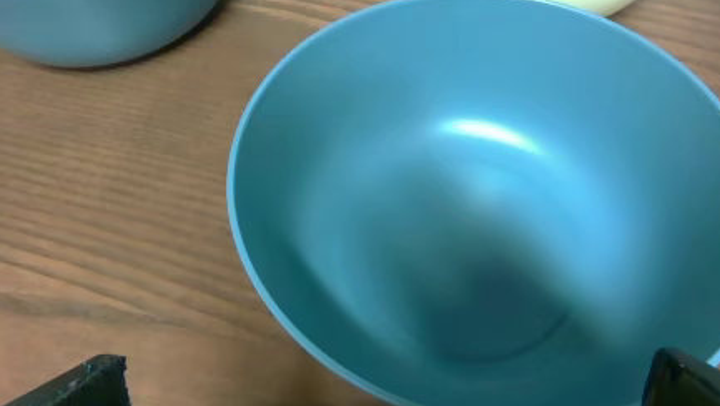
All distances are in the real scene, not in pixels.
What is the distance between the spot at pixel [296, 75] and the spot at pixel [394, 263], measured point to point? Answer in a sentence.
The Euclidean distance from the spot at pixel [296, 75] to the spot at pixel [394, 263] measures 8.2 cm.

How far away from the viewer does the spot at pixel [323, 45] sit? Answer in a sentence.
Measured from the camera, the spot at pixel [323, 45] is 20.5 cm away.

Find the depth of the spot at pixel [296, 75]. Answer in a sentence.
The camera is separated from the spot at pixel [296, 75] by 20.0 cm.

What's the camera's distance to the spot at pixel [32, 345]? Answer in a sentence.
In this image, the depth of the spot at pixel [32, 345] is roughly 20.9 cm.

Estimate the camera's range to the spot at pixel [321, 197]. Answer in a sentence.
From where the picture was taken, the spot at pixel [321, 197] is about 22.1 cm away.

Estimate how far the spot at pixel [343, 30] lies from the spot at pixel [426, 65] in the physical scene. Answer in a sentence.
The direct distance between the spot at pixel [426, 65] and the spot at pixel [343, 30] works out to 4.3 cm.

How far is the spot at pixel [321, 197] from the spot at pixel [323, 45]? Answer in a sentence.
The 3D distance between the spot at pixel [321, 197] and the spot at pixel [323, 45] comes to 6.0 cm.

